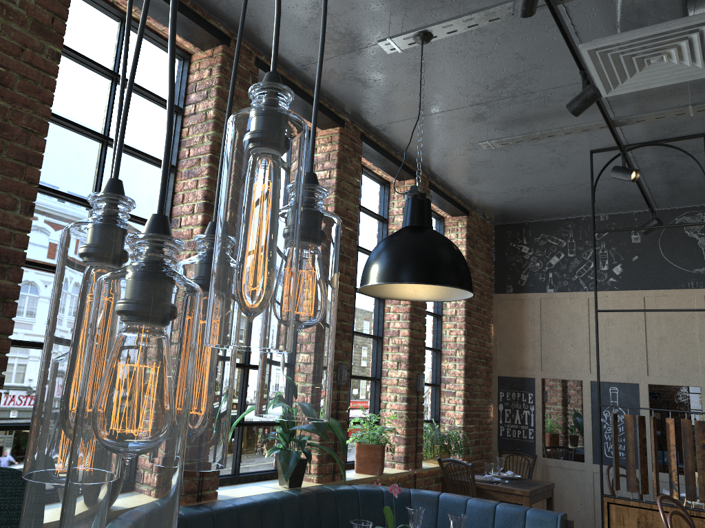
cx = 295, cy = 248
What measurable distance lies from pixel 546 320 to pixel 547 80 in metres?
3.29

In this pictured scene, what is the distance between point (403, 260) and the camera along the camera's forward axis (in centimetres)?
261

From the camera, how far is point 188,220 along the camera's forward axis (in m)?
3.18

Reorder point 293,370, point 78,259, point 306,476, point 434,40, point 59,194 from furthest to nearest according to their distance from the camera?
point 306,476 → point 434,40 → point 59,194 → point 293,370 → point 78,259

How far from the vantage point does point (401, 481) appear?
4.63m

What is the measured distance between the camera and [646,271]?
583cm

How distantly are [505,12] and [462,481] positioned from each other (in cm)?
358

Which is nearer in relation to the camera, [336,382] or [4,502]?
[4,502]

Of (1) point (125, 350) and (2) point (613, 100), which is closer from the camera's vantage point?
(1) point (125, 350)

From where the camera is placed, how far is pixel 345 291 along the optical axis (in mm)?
4178

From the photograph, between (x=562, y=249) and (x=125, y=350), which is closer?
(x=125, y=350)

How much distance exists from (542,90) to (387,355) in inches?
93.3

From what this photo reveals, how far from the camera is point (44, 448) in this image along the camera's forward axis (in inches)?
19.2

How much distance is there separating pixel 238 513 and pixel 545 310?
4.45 m

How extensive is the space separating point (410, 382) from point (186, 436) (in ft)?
15.3

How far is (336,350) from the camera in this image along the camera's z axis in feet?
13.3

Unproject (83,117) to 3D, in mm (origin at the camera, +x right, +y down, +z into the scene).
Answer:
(-1016, -631, 2914)

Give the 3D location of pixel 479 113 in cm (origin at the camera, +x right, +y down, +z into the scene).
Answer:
(127, -93, 418)

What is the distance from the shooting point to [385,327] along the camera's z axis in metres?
5.08

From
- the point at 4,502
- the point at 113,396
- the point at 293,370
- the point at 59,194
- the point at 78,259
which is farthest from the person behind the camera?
the point at 59,194

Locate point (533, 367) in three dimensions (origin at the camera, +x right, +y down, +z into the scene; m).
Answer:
(2.46, 1.22, 6.23)

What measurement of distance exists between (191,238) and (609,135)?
3.16 metres

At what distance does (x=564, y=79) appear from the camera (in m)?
3.66
